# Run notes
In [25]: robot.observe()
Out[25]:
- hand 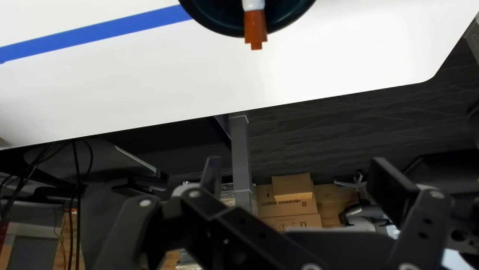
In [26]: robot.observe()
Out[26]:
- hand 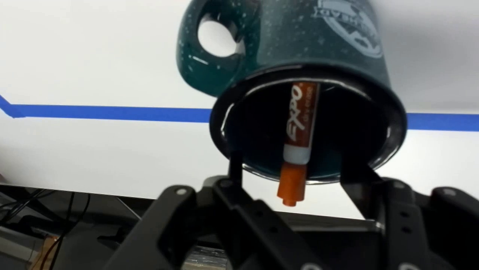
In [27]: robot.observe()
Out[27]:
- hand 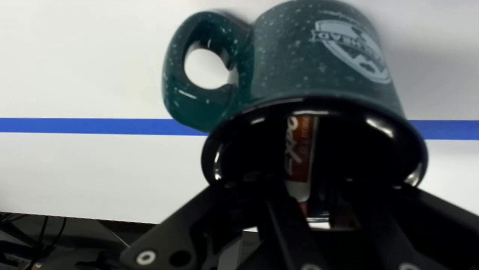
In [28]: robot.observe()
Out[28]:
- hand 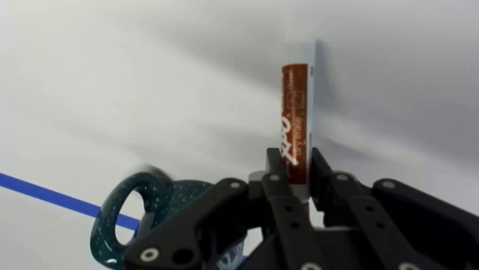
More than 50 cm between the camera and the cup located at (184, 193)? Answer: no
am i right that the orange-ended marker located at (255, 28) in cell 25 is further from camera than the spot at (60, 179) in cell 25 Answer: no
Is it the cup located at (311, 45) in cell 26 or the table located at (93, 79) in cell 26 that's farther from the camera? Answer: The table is deeper.
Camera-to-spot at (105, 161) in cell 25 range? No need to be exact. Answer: Its depth is about 133 cm.
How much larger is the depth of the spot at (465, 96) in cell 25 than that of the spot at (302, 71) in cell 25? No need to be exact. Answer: Just about 176 cm.
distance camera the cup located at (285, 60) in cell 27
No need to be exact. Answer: Maybe 11 cm.
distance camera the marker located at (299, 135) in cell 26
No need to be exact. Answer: About 16 cm from the camera.
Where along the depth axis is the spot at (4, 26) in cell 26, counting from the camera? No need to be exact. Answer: About 24 cm from the camera.
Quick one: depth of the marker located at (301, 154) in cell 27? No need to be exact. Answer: About 13 cm from the camera.
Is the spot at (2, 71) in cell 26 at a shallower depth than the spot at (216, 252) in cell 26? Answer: yes
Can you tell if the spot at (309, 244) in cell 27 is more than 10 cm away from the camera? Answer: no
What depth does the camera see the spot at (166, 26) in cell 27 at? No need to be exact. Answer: Its depth is about 18 cm.
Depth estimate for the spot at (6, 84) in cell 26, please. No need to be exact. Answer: That's 31 cm.
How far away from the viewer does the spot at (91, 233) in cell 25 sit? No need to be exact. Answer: Roughly 146 cm from the viewpoint.
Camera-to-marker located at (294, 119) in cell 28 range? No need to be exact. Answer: The marker located at (294, 119) in cell 28 sits about 15 cm away.
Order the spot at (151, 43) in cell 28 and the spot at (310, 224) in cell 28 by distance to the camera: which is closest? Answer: The nearer one is the spot at (310, 224) in cell 28.
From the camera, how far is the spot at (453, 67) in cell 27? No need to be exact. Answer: It's roughly 18 cm from the lens.
